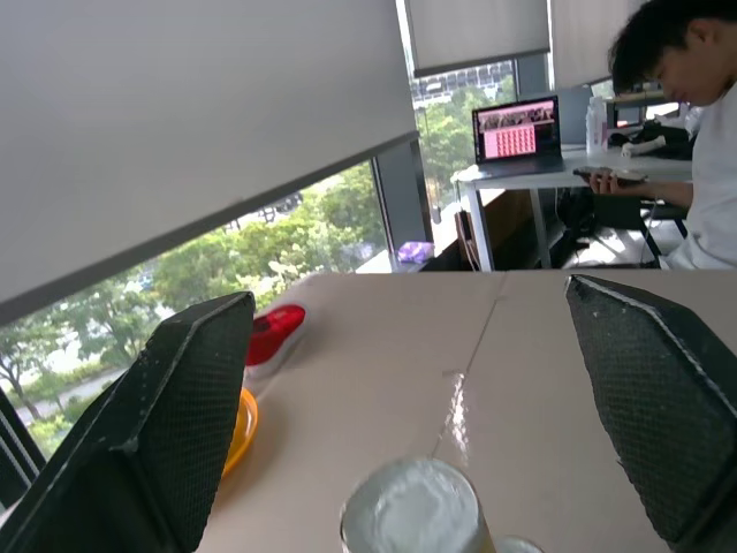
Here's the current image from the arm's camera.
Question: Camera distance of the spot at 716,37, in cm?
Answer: 83.6 cm

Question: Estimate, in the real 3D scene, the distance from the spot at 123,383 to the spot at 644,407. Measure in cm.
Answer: 8.1 cm

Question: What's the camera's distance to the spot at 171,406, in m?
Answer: 0.064 m

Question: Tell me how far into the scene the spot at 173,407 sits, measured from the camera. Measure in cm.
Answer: 6.5 cm

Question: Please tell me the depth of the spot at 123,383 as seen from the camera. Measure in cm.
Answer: 6.5 cm

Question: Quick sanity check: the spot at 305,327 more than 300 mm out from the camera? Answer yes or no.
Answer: yes

